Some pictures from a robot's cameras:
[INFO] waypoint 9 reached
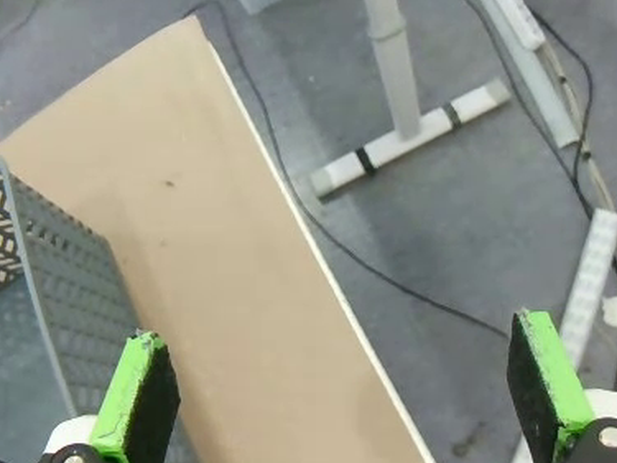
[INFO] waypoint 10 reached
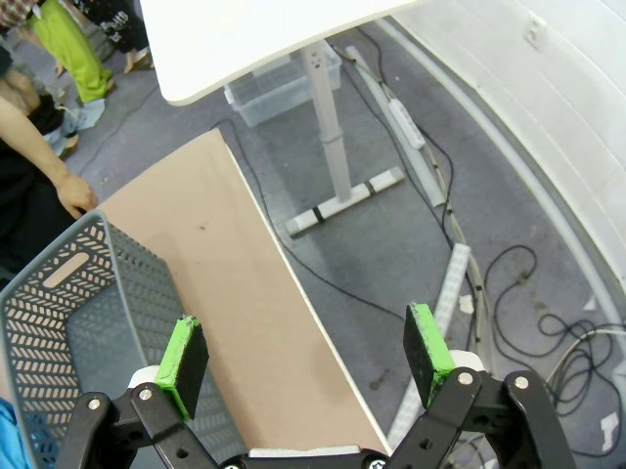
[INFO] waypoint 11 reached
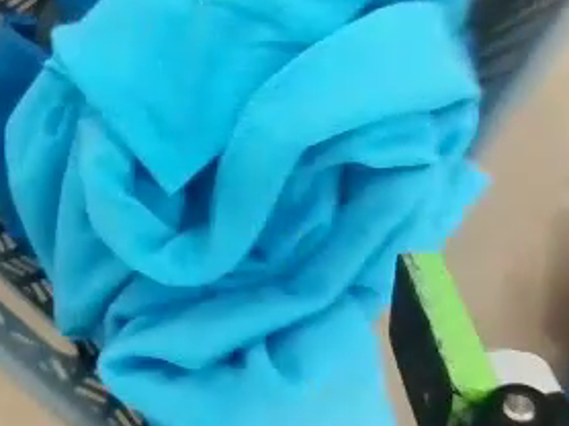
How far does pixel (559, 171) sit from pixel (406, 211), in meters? 0.18 meters
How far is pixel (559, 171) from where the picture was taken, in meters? 0.37 meters
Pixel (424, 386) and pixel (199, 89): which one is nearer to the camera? pixel (424, 386)
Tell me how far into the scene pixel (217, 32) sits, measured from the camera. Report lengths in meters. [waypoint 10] 0.64 meters
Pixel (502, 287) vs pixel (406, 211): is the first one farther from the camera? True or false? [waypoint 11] true
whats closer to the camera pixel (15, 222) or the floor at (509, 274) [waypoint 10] pixel (15, 222)
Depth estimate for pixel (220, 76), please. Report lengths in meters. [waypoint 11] 0.25 meters
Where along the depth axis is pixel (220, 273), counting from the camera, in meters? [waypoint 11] 0.24 meters
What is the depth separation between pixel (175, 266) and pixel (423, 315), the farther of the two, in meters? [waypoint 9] 0.84 meters
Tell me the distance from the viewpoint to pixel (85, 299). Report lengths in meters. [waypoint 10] 0.44 meters
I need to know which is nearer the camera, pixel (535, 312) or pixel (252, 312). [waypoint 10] pixel (252, 312)
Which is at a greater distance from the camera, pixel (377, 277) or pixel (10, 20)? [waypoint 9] pixel (10, 20)
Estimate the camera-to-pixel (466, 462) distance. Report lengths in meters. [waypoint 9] 1.16 meters
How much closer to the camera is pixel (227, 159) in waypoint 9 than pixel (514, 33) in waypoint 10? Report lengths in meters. 0.55 meters
